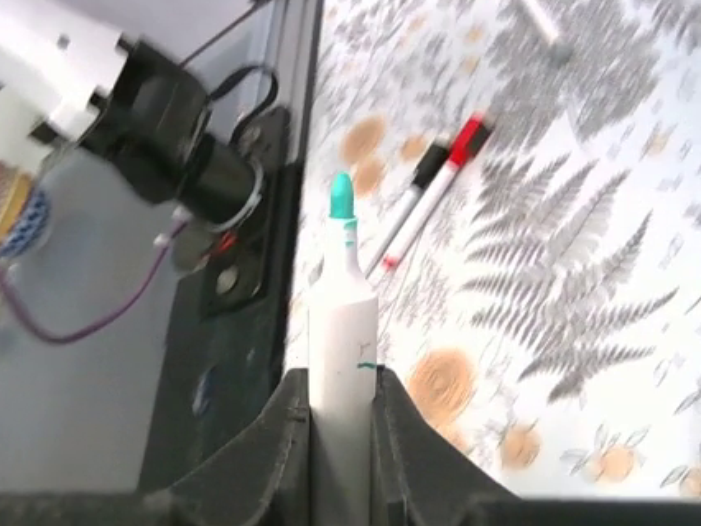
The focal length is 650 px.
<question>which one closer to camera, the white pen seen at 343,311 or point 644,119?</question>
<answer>The white pen seen at 343,311.</answer>
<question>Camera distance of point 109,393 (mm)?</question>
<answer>542 mm.</answer>
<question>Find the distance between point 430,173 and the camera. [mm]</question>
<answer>397 mm.</answer>
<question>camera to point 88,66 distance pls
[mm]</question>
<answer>408 mm.</answer>
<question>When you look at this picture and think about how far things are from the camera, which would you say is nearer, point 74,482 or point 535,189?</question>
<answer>Point 535,189.</answer>
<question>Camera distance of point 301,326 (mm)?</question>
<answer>417 mm.</answer>
